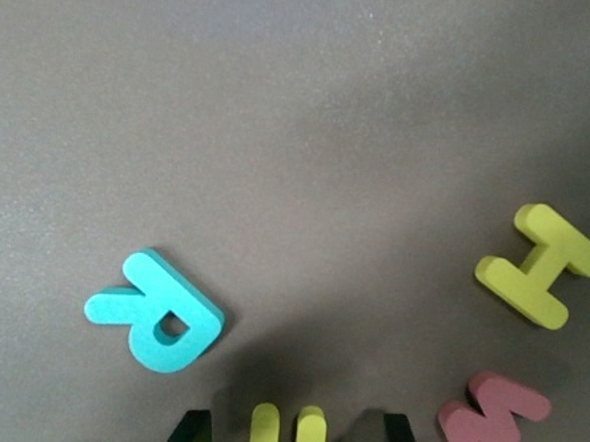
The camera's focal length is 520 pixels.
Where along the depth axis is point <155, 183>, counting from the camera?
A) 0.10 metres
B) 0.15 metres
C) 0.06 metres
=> B
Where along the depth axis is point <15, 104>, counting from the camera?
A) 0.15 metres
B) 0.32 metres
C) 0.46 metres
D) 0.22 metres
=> A
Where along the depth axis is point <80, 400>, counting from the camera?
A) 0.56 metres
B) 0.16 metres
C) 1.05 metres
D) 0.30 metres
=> B
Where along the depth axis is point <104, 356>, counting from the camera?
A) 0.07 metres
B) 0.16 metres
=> B
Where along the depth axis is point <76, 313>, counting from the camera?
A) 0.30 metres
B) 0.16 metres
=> B
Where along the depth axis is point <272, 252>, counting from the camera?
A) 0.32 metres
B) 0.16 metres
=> B
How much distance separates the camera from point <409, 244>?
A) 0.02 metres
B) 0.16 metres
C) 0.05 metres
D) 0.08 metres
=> B
